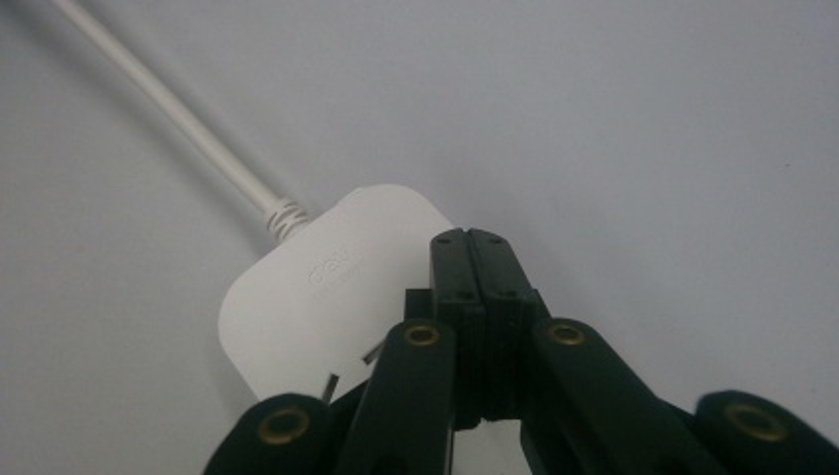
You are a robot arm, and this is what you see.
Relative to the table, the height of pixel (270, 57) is 0 mm.
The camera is 144 mm above the table.
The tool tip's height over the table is 38 mm.
